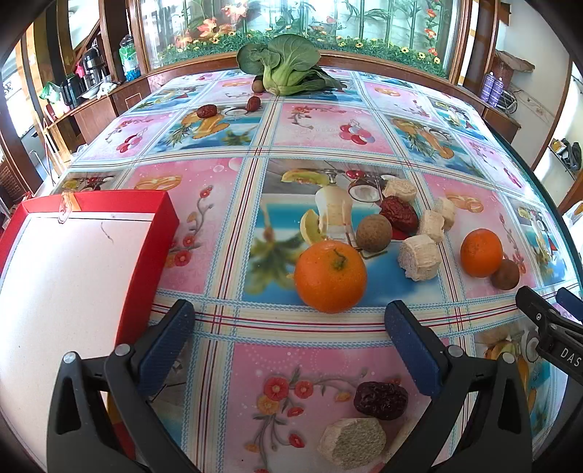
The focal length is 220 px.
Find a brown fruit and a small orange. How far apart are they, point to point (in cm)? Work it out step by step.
Brown fruit: pixel (209, 110), depth ≈ 24.2 cm
Small orange: pixel (331, 271), depth ≈ 9.6 cm
Gap in the image plane ≈ 21.7 cm
Depth gap = 24.2 − 9.6 = 14.6 cm
Straight-line distance = √(gap in the image plane² + depth gap²) = √(21.7² + 14.6²) = 26.2 cm
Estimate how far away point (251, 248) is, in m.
0.135
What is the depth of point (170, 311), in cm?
9.0
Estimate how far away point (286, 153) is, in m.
0.193
